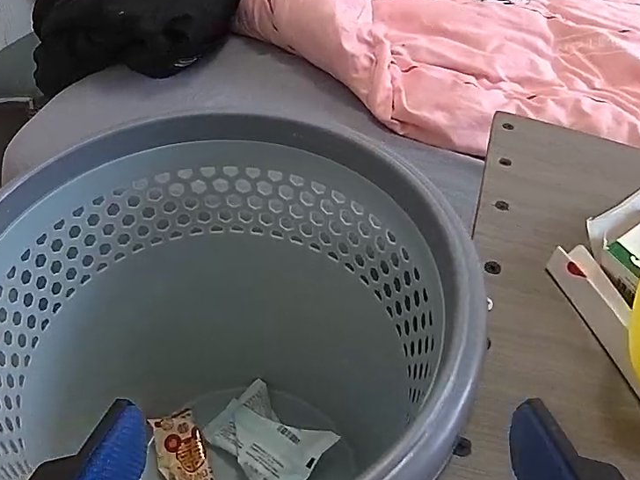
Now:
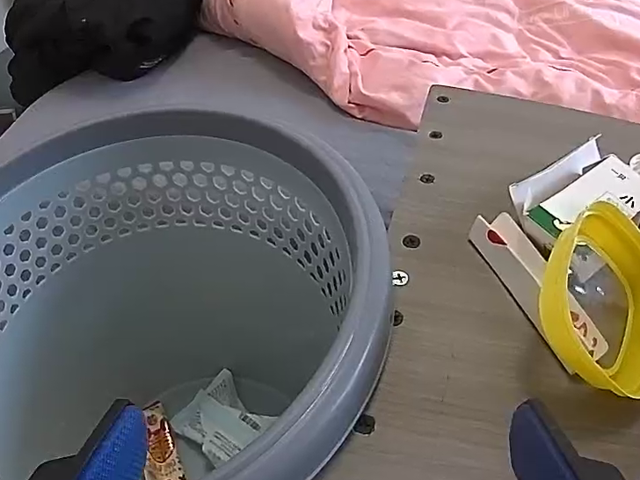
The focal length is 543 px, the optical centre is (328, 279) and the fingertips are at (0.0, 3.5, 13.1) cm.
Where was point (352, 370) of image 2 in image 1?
[463, 392]
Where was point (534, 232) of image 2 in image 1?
[610, 266]
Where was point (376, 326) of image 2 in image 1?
[478, 350]
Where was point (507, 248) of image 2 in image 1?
[587, 280]
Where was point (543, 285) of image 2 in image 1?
[630, 320]
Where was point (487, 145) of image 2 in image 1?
[554, 176]
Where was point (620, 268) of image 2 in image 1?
out of view
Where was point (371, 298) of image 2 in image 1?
[472, 322]
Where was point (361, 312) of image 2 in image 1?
[468, 335]
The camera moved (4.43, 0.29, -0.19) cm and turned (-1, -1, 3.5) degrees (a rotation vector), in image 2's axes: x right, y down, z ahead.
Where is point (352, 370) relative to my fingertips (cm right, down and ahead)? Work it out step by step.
Match in image 1: (463, 392)
Lens distortion: small
Without the rotation = (463, 392) rotated by (1, 1, -3.5) degrees = (479, 374)
Shift in x = 479 − 352 = 127 px
Pixels from centre = 479 − 328 = 151 px
Depth = (focal length × move right − pixels from centre × move ahead) / shift = (543 × 4.43 − 151 × (-0.19)) / 127 = (2405.49 − (-28.69)) / 127 = 2434.18 / 127 = 19.2 cm
Right of the camera = (x − centre x) × depth / focal length = (352 − 328) × 19.2 / 543 = 0.8 cm
Down from the camera = (y − centre y) × depth / focal length = (370 − 279) × 19.2 / 543 = 3.2 cm
From the fingertips = (right, down, depth) − fingertips = (0.8, 3.2, 19.2) − (0.0, 3.5, 13.1) = (0.8, -0.3, 6.1) cm
Would the fingertips close on that exact spot? no
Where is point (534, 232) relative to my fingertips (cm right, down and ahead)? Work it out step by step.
Match in image 1: (610, 266)
Lens distortion: too large to triangulate
Depth by eye ≈ 23.5 cm
Right of the camera ≈ 9.4 cm
Down from the camera ≈ -2.2 cm
From the fingertips = (right, down, depth) − fingertips = (9.4, -2.2, 23.5) − (0.0, 3.5, 13.1) = (9.4, -5.7, 10.4) cm
Would the fingertips close on that exact spot? no
